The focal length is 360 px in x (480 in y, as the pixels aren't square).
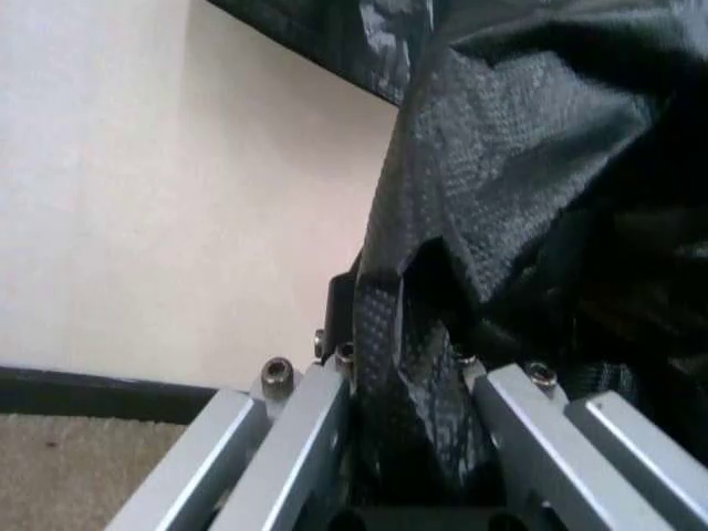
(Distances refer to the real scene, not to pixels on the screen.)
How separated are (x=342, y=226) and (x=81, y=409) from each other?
0.359 metres

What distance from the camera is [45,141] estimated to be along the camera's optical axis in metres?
0.298

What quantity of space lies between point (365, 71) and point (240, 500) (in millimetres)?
264

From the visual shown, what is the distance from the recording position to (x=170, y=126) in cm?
32.4

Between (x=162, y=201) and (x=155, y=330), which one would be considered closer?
(x=162, y=201)

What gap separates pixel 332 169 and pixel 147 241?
0.200 meters

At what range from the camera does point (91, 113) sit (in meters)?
0.300

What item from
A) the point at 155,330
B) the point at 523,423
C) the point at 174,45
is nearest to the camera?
the point at 523,423

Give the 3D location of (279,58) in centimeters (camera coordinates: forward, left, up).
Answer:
(32.7, 6.8, 14.6)

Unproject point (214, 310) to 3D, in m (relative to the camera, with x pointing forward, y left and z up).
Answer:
(0.428, 0.166, -0.036)

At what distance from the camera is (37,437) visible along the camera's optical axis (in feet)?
1.323

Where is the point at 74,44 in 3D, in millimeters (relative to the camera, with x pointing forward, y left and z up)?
(275, 216, 131)

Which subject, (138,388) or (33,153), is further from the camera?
(138,388)

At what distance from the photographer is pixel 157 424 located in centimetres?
47.5

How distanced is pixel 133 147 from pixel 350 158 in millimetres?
209

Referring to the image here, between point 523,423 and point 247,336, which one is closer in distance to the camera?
point 523,423

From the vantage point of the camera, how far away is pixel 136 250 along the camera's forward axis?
36.7 centimetres

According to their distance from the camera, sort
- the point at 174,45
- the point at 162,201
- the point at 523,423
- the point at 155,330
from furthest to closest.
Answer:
the point at 155,330, the point at 162,201, the point at 174,45, the point at 523,423

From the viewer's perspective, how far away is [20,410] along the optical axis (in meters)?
0.407

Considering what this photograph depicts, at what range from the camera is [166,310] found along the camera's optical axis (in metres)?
0.409

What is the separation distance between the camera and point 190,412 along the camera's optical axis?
48.5 centimetres

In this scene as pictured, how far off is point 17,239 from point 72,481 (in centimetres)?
20.8
